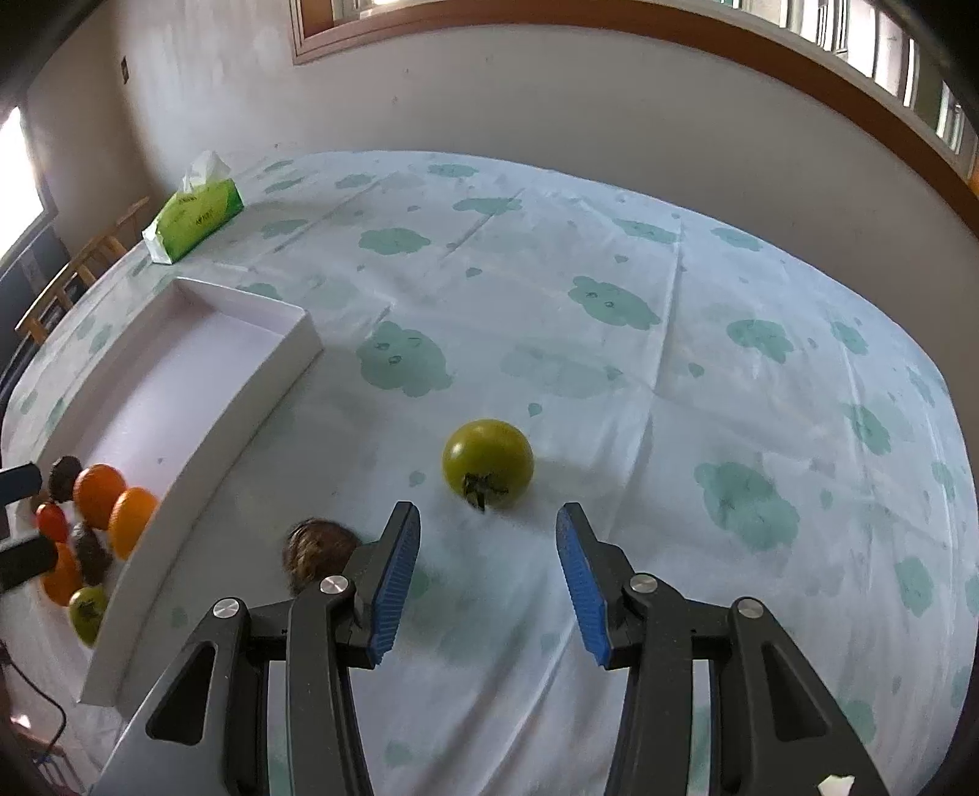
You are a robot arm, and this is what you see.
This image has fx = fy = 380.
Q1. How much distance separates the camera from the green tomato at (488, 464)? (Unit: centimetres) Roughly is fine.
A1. 14 cm

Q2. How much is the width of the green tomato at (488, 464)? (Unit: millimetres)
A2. 37 mm

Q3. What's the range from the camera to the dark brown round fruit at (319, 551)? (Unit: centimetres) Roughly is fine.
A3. 12 cm

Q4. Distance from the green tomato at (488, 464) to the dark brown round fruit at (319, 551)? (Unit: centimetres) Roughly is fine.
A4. 7 cm

